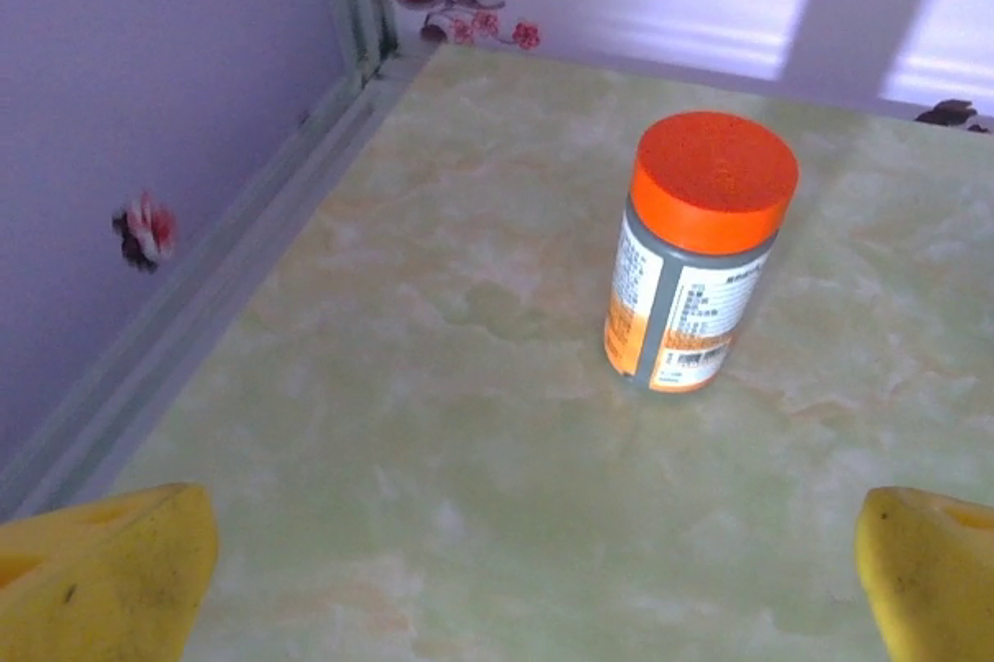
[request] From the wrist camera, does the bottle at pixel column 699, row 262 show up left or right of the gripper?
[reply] Right.
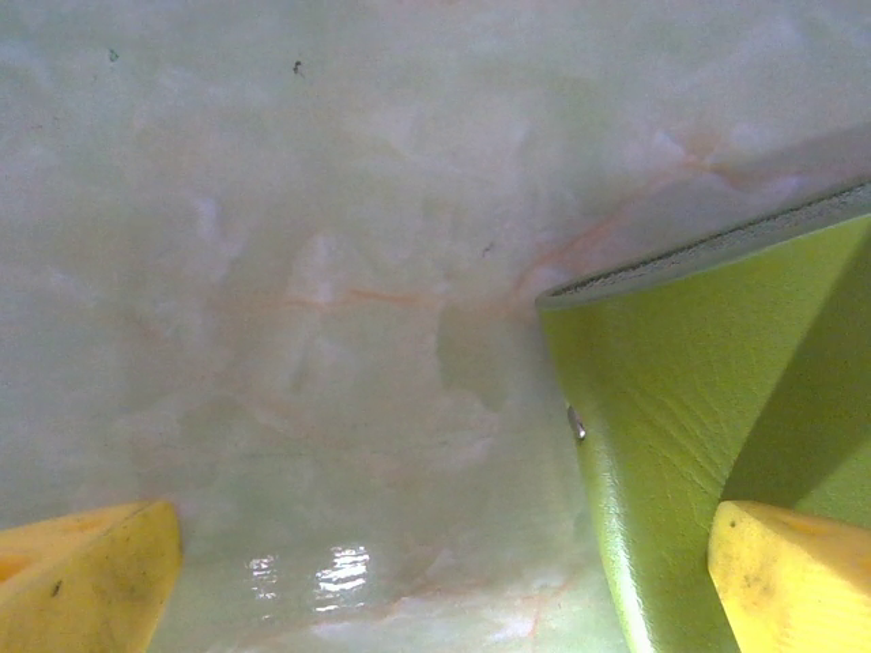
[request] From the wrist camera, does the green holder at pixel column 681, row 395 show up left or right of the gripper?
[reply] Right.
